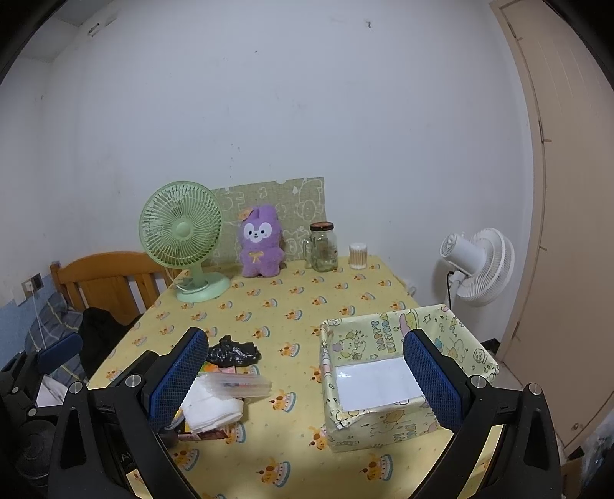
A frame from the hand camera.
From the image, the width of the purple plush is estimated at 122 mm.
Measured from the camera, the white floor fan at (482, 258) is 626 mm away.
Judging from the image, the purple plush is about 218 mm long.
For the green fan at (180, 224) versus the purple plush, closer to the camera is the green fan.
